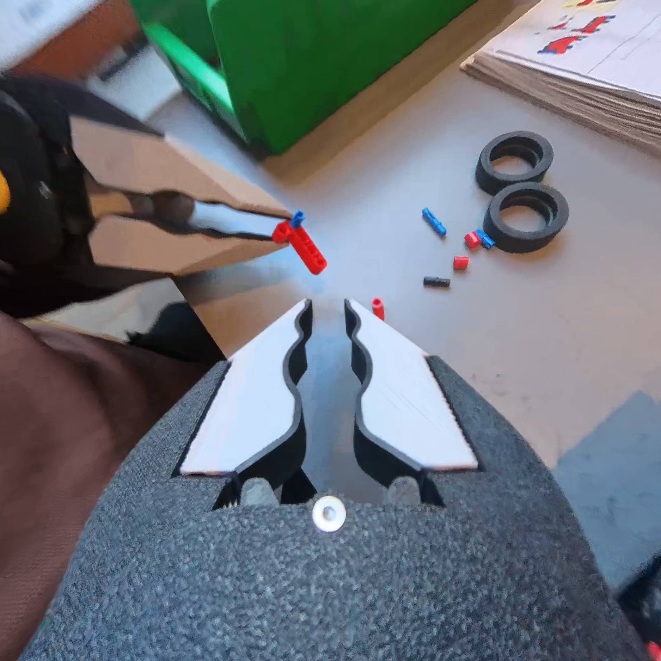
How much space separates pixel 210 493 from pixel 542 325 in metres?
0.180

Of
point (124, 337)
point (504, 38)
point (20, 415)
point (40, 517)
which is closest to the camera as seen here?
point (40, 517)

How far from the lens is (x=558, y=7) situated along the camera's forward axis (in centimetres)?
22.0

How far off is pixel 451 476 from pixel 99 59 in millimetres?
456

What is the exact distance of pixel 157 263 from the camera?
15.1 cm

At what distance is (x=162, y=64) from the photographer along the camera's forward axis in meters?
0.354

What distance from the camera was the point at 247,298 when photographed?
21.4 cm

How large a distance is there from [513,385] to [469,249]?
0.089 m

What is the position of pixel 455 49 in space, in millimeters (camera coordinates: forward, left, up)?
(246, -109, 245)

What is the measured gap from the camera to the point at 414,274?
0.188 metres

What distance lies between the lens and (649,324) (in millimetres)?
147

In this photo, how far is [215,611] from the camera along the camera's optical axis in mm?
41

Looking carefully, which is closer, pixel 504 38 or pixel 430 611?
pixel 430 611

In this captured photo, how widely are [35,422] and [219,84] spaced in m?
0.259

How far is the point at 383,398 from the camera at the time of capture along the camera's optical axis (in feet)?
0.265

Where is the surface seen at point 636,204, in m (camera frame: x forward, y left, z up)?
(0.169, -0.183, 0.076)

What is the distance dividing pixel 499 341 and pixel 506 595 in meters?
0.144

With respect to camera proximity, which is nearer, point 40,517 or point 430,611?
point 430,611

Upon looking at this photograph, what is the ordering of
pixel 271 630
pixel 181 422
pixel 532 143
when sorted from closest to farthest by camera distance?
pixel 271 630, pixel 181 422, pixel 532 143

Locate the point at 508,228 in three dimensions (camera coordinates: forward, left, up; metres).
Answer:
(0.168, -0.106, 0.061)

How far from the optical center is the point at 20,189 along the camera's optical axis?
0.135 metres

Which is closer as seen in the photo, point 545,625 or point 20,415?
point 545,625

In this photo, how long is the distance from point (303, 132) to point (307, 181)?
0.171ft
